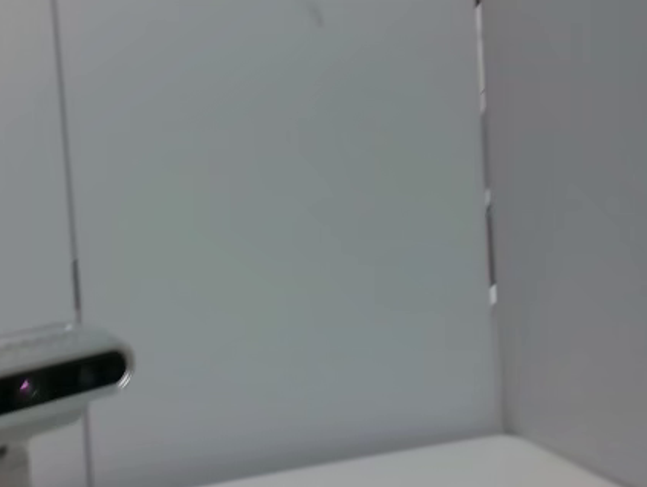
Q1. The spot at pixel (294, 340) from the spot at pixel (254, 300), distance?
a) 6 centimetres
b) 3 centimetres
c) 11 centimetres
d) 20 centimetres
A1. a) 6 centimetres

Q2. So how far away from us is the spot at pixel (132, 204) in this picture?
a) 8 centimetres
b) 39 centimetres
c) 84 centimetres
d) 18 centimetres
A2. c) 84 centimetres

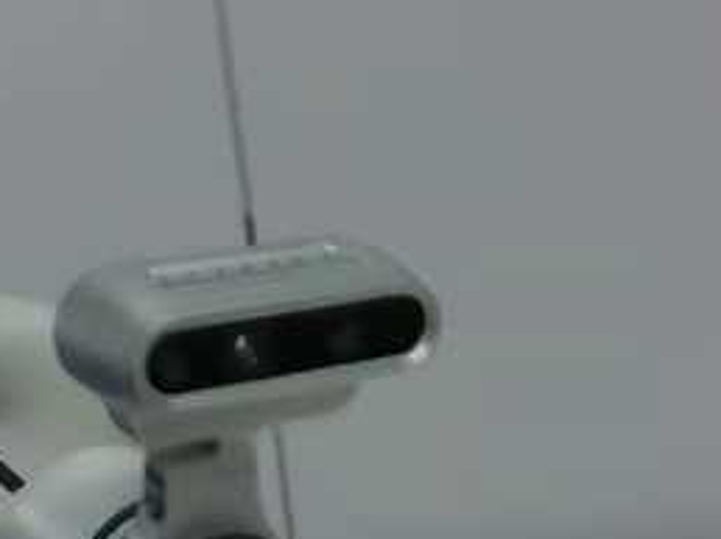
Q3. The spot at pixel (113, 464) from the spot at pixel (244, 60), distance?
a) 34 centimetres
b) 18 centimetres
A3. a) 34 centimetres

Q4. So how far away from us is the spot at pixel (160, 445) in this picture?
a) 46 centimetres
b) 76 centimetres
A4. a) 46 centimetres

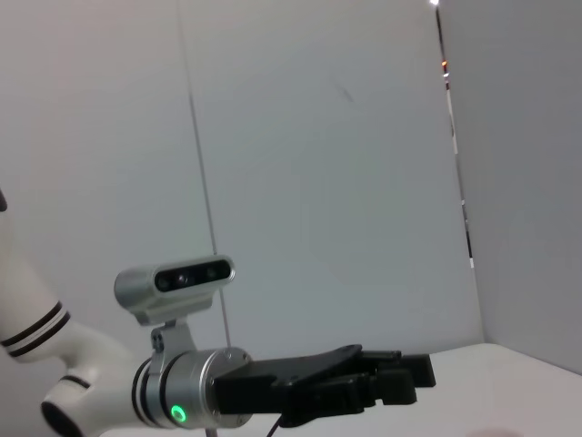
Q5. The spot at pixel (512, 271) from the spot at pixel (437, 68), distance?
a) 35 centimetres
b) 62 centimetres
A5. a) 35 centimetres

Q6. So how far away from us is the spot at pixel (164, 186) in this picture?
a) 151 centimetres
b) 81 centimetres
A6. b) 81 centimetres

